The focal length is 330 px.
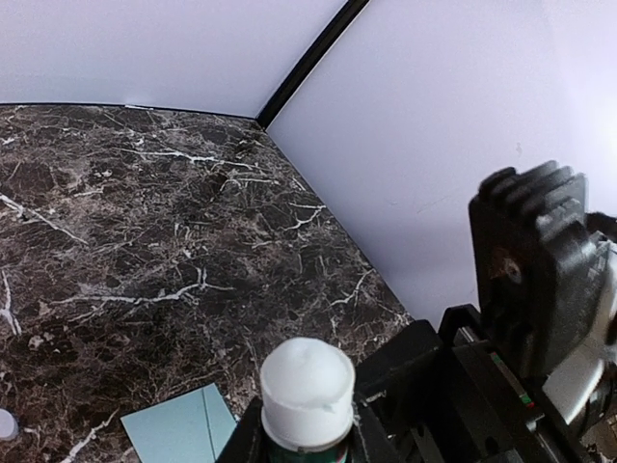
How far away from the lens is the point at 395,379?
121mm

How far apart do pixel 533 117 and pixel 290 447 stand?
702mm

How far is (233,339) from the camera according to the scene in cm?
37.4

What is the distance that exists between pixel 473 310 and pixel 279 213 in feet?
1.59

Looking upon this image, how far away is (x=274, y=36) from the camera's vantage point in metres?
0.65

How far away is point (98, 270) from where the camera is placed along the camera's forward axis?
1.032 feet

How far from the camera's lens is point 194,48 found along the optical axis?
548 mm

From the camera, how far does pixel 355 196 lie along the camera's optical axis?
0.77 metres

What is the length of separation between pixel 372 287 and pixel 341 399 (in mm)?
594

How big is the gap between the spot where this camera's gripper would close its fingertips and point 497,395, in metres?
0.07

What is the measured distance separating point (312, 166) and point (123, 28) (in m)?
0.55

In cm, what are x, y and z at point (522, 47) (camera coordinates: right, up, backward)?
(45.0, 37.5, -49.3)

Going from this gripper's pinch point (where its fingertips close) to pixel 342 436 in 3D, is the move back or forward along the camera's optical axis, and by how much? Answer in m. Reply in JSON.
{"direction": "back", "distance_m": 0.024}

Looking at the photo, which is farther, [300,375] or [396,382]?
[396,382]

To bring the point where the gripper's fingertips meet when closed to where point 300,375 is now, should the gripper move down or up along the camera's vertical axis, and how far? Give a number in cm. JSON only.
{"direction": "up", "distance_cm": 2.4}

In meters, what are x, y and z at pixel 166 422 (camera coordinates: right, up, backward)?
(-0.125, -0.177, -0.257)

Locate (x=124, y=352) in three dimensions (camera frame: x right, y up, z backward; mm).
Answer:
(-172, -117, -280)

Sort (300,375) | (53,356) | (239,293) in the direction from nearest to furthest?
(300,375), (53,356), (239,293)

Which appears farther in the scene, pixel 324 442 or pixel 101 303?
pixel 101 303

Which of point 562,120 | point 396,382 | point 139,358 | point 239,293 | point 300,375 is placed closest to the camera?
point 300,375

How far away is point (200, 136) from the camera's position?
60.5cm

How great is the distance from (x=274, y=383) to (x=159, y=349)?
0.29 metres

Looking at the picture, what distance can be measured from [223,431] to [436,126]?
2.164 ft

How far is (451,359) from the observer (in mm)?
119

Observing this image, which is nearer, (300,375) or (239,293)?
(300,375)

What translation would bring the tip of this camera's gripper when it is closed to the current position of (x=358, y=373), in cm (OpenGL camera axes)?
(2.0, -0.2, -2.9)

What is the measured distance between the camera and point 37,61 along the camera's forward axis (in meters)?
0.35
